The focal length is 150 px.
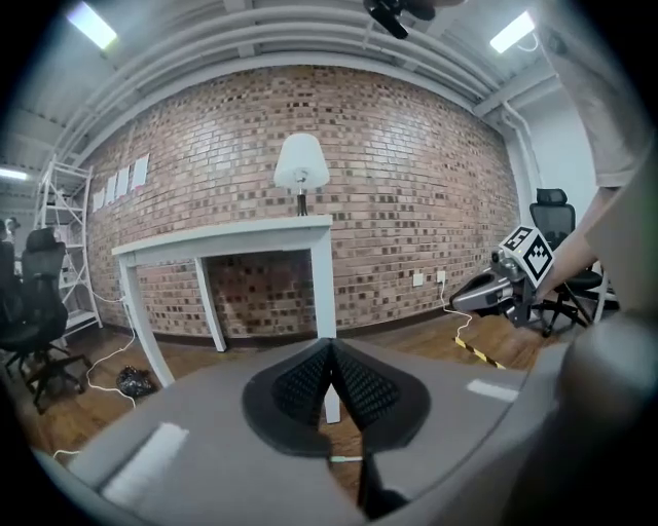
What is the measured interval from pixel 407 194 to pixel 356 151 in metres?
0.486

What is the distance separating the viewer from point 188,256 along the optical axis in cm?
34.2

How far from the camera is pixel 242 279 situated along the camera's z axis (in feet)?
3.039

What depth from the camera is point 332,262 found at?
997 millimetres

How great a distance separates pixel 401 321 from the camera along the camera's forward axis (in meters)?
1.113

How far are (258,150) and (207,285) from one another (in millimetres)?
945

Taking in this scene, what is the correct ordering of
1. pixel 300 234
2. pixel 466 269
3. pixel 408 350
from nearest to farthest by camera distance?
pixel 300 234
pixel 408 350
pixel 466 269

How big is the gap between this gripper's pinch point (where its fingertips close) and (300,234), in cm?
29.3

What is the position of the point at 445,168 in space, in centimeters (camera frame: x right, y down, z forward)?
(103.9, -83.3, 106.0)

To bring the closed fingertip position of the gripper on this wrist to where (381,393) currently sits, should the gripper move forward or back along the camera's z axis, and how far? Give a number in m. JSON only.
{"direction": "back", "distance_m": 0.053}

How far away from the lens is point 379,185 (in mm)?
990

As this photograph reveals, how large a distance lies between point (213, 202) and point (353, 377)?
118.0 cm

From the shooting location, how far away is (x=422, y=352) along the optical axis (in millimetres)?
812

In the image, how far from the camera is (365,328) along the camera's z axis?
3.522ft

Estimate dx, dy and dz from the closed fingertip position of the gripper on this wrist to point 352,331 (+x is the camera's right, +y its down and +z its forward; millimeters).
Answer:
(163, 445, 952)

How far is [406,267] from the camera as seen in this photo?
3.538 ft

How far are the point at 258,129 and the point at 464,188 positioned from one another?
180.3 cm

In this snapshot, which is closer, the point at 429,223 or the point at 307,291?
the point at 307,291

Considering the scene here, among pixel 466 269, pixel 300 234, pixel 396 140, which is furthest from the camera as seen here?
pixel 466 269

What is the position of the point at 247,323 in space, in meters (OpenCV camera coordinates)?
(-0.559, 0.418, 0.959)

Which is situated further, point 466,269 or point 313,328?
point 466,269

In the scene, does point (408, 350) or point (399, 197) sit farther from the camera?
point (399, 197)

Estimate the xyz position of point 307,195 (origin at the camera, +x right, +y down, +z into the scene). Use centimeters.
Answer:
(-13.0, -42.4, 93.1)

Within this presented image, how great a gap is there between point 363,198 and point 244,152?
0.869m

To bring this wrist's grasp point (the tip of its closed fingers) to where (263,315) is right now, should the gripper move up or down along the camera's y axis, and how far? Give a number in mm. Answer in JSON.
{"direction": "down", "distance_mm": 306}

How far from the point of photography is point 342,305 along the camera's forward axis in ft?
3.402

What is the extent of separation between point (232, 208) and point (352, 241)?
2.639ft
